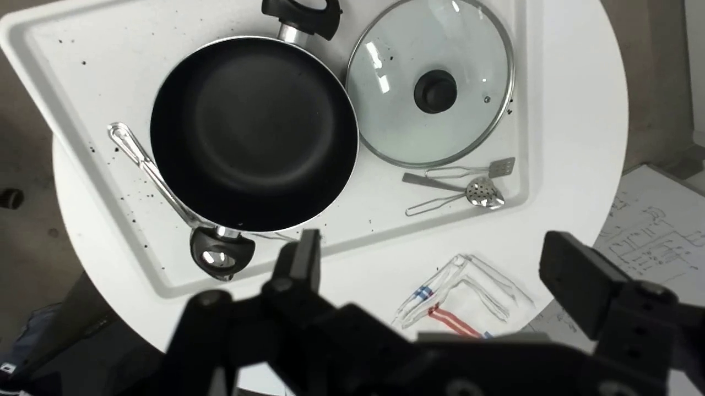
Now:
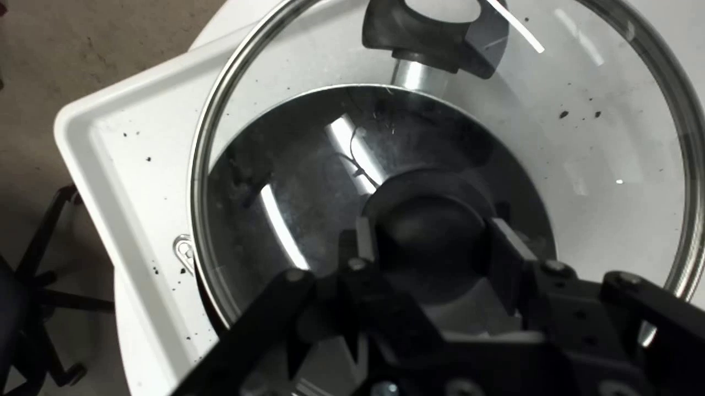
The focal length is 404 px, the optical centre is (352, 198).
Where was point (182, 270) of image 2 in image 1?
[115, 149]
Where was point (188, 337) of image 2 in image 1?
[122, 199]
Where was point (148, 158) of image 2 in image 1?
[84, 62]
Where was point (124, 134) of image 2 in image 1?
[60, 41]
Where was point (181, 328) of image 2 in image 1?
[116, 192]
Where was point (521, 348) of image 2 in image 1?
on the gripper
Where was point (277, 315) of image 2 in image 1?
on the gripper
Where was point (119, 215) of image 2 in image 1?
[59, 106]
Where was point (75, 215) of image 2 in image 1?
out of view
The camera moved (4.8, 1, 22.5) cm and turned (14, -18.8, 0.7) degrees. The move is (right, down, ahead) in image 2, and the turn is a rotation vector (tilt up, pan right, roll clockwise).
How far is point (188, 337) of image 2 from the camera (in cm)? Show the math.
Same point in image 1: (122, 199)
Lens distortion: small
Without the rotation = (122, 199) rotated by (-14, 18.8, -0.7) degrees = (272, 296)
Parallax in x = 272 - 188 = 84 px
Pixels from centre = 272 - 352 = -80 px
Depth = (focal length * move right - pixels from centre * move ahead) / parallax = (404 * 4.8 - (-80) * 22.5) / 84 = (1939.2 - (-1800)) / 84 = 3739.2 / 84 = 44.5 cm
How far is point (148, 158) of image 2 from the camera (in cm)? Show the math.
Same point in image 1: (84, 62)
Lens distortion: small
Without the rotation = (84, 62) rotated by (-14, 18.8, -0.7) degrees = (252, 179)
Parallax in x = 252 - 148 = 104 px
Pixels from centre = 252 - 352 = -100 px
Depth = (focal length * move right - pixels from centre * move ahead) / parallax = (404 * 4.8 - (-100) * 22.5) / 104 = (1939.2 - (-2250)) / 104 = 4189.2 / 104 = 40.3 cm
